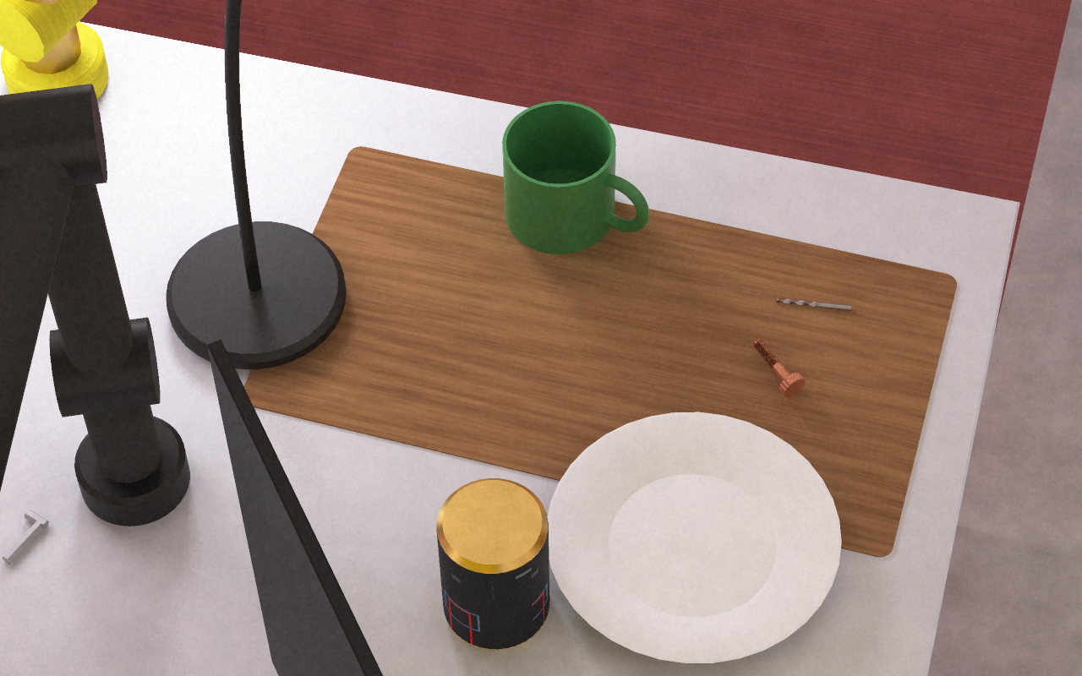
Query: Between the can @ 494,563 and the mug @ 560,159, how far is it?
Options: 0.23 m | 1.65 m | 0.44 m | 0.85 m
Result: 0.44 m
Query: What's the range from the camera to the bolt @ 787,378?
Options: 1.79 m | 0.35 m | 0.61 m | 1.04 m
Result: 1.79 m
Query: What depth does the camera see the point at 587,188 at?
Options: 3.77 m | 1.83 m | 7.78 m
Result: 1.83 m
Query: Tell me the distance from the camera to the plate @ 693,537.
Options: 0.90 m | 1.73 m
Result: 1.73 m
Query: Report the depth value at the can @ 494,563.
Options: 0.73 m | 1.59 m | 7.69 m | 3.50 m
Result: 1.59 m
